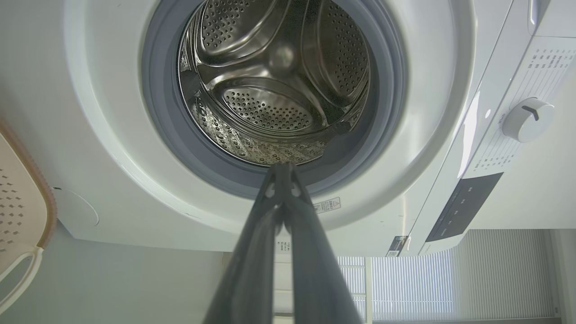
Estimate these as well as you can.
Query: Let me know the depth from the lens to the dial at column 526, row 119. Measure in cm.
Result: It's about 26.1 cm away.
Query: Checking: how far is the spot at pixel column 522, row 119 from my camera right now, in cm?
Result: It's roughly 26.4 cm from the lens.
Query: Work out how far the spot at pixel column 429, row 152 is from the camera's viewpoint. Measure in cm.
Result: Roughly 31.2 cm from the viewpoint.
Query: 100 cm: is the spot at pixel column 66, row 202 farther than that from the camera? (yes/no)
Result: no
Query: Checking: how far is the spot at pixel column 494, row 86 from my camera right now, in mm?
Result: 259 mm from the camera.
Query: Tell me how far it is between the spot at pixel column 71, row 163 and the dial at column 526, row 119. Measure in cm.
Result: 65.9 cm or so.
